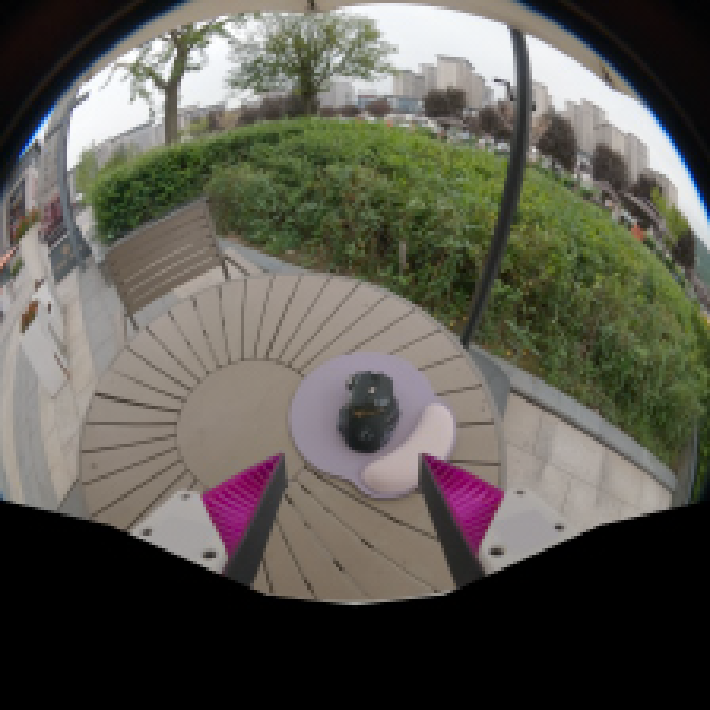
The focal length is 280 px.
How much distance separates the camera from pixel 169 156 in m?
1.939

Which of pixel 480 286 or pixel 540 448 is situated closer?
pixel 480 286

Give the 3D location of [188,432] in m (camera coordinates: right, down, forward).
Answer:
(-0.268, 0.126, 0.374)

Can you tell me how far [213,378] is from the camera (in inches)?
17.54

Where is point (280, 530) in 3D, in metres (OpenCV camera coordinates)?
(-0.096, 0.227, 0.294)

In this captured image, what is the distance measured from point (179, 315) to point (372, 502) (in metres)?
0.573

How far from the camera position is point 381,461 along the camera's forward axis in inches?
13.76

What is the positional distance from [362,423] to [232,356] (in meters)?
0.278

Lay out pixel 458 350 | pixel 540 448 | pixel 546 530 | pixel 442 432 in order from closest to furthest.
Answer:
pixel 546 530, pixel 442 432, pixel 458 350, pixel 540 448

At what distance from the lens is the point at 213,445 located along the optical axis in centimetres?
36.6

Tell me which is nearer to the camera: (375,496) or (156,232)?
(375,496)

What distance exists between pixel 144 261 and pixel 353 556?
114.7 centimetres

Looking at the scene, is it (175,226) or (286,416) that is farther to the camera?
(175,226)

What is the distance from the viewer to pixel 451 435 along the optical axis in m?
0.372

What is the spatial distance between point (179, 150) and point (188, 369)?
333.3cm

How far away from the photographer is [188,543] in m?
0.062

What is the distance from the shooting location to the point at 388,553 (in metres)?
0.278

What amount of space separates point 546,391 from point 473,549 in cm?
165.4

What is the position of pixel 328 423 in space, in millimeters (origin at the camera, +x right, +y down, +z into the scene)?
(-40, 102, 399)

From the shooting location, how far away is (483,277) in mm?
812

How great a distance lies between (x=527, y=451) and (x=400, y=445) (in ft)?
3.807

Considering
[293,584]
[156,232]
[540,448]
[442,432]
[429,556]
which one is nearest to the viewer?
[293,584]

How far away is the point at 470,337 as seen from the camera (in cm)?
100.5
